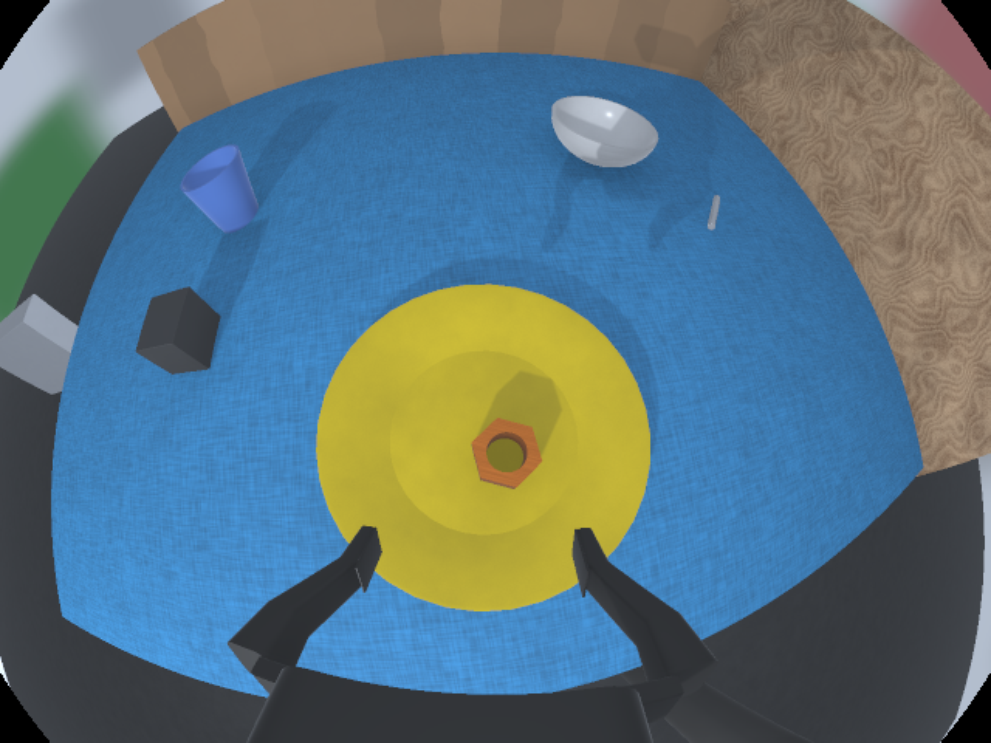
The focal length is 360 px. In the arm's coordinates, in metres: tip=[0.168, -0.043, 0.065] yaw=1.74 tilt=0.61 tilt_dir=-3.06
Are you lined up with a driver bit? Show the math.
Driver bit: at (713, 212)
Where the gripper would land if lowered straight down: (476, 527)
Offset right in the picture ≈ 0.263 m
Offset up in the picture ≈ 0.304 m
Picture right, in the arm's axes = (cos(yaw), sin(yaw)) = (cos(1.74), sin(1.74)) = (-0.168, 0.986)
Picture up, in the arm's axes = (-sin(yaw), cos(yaw)) = (-0.986, -0.168)
Move = offset right * picture right + offset up * picture up = 0.263 * (-0.168, 0.986) + 0.304 * (-0.986, -0.168) = (-0.344, 0.208) m
Target = tip + move = (0.168, -0.043) + (-0.344, 0.208) = (-0.176, 0.165) m
Distance to move = sqrt((-0.344)^2 + 0.208^2) = 0.402 m
Lined up (within 0.02 m)? 0.402 >= 0.02, so no
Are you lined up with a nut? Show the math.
Nut: at (507, 432)
Where the gripper would land if lowered straight down: (476, 527)
Offset right in the picture ≈ 0.019 m
Offset up in the picture ≈ 0.060 m
Picture right, in the arm's axes = (cos(yaw), sin(yaw)) = (cos(1.74), sin(1.74)) = (-0.168, 0.986)
Picture up, in the arm's axes = (-sin(yaw), cos(yaw)) = (-0.986, -0.168)
Move = offset right * picture right + offset up * picture up = 0.019 * (-0.168, 0.986) + 0.060 * (-0.986, -0.168) = (-0.062, 0.009) m
Target = tip + move = (0.168, -0.043) + (-0.062, 0.009) = (0.106, -0.034) m
Distance to move = sqrt((-0.062)^2 + 0.009^2) = 0.063 m
Lined up (within 0.02 m)? 0.063 >= 0.02, so no
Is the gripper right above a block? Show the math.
Block: at (178, 332)
Where the gripper would land if lowered straight down: (476, 527)
Offset right in the picture ≈ -0.237 m
Offset up in the picture ≈ 0.120 m
Picture right, in the arm's axes = (cos(yaw), sin(yaw)) = (cos(1.74), sin(1.74)) = (-0.168, 0.986)
Picture up, in the arm's axes = (-sin(yaw), cos(yaw)) = (-0.986, -0.168)
Move = offset right * picture right + offset up * picture up = -0.237 * (-0.168, 0.986) + 0.120 * (-0.986, -0.168) = (-0.079, -0.254) m
Target = tip + move = (0.168, -0.043) + (-0.079, -0.254) = (0.089, -0.297) m
Distance to move = sqrt((-0.079)^2 + (-0.254)^2) = 0.266 m
Lined up (within 0.02 m)? 0.266 >= 0.02, so no
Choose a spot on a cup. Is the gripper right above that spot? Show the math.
Cup: at (223, 189)
Where the gripper would land if lowered straight down: (476, 527)
Offset right in the picture ≈ -0.254 m
Offset up in the picture ≈ 0.272 m
Picture right, in the arm's axes = (cos(yaw), sin(yaw)) = (cos(1.74), sin(1.74)) = (-0.168, 0.986)
Picture up, in the arm's axes = (-sin(yaw), cos(yaw)) = (-0.986, -0.168)
Move = offset right * picture right + offset up * picture up = -0.254 * (-0.168, 0.986) + 0.272 * (-0.986, -0.168) = (-0.226, -0.296) m
Target = tip + move = (0.168, -0.043) + (-0.226, -0.296) = (-0.058, -0.339) m
Distance to move = sqrt((-0.226)^2 + (-0.296)^2) = 0.372 m
Lined up (within 0.02 m)? 0.372 >= 0.02, so no
